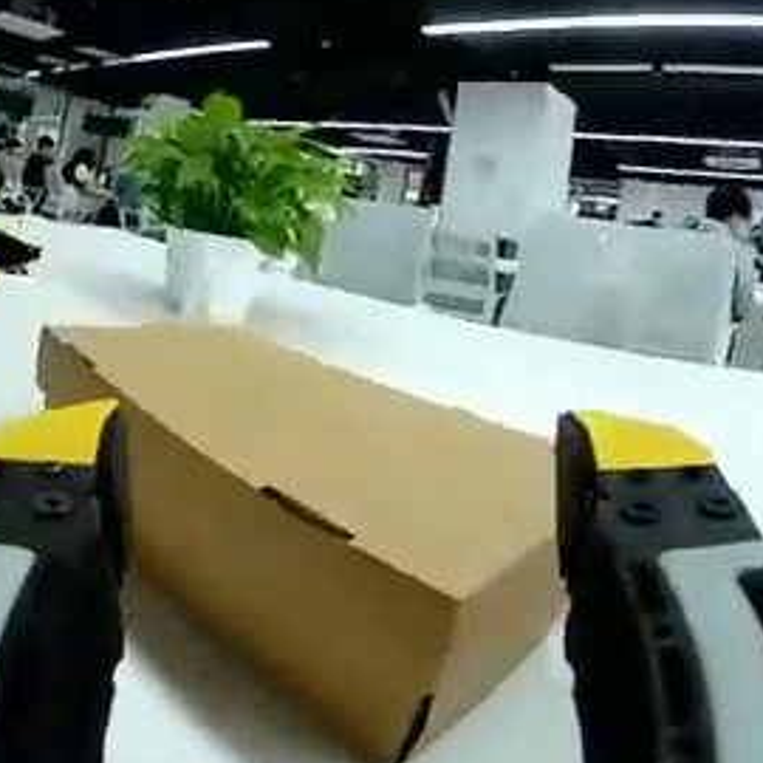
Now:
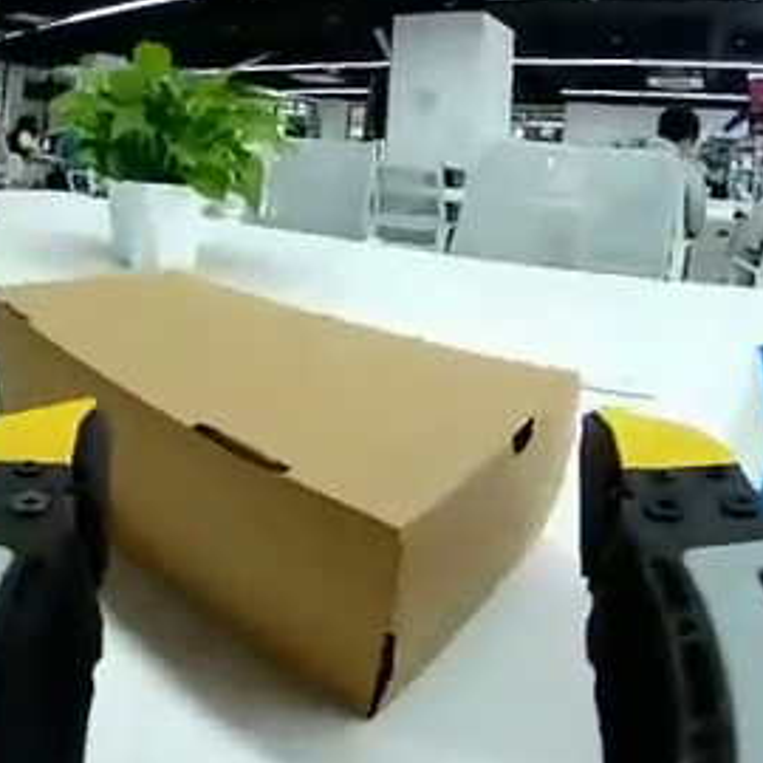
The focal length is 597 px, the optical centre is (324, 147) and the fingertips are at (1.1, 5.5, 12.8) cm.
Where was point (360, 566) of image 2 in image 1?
[407, 630]
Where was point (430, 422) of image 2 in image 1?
[476, 495]
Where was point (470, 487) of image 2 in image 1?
[522, 565]
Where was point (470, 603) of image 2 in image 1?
[502, 670]
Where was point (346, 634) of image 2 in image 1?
[378, 690]
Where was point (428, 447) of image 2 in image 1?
[475, 520]
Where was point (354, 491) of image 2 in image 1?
[404, 557]
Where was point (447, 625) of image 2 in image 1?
[479, 690]
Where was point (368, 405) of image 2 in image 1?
[423, 476]
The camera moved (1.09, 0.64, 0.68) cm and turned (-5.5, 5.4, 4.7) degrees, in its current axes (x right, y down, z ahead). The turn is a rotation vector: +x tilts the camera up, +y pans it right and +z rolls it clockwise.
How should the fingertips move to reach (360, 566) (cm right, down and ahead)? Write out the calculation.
Match in image 1: (407, 630)
Lens distortion: too large to triangulate
Estimated depth ≈ 13.3 cm
Right of the camera ≈ 1.0 cm
Down from the camera ≈ 11.4 cm
Offset = (right, down, depth) - fingertips = (1.0, 11.4, 13.3) - (1.1, 5.5, 12.8) = (-0.1, 5.9, 0.5) cm
If I closed now, would that point be between the fingertips? no
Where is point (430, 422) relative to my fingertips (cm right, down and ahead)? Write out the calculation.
Match in image 1: (476, 495)
Lens distortion: too large to triangulate
Estimated depth ≈ 19.6 cm
Right of the camera ≈ 3.8 cm
Down from the camera ≈ 9.9 cm
Offset = (right, down, depth) - fingertips = (3.8, 9.9, 19.6) - (1.1, 5.5, 12.8) = (2.7, 4.4, 6.8) cm
If I closed now, would that point be between the fingertips? no
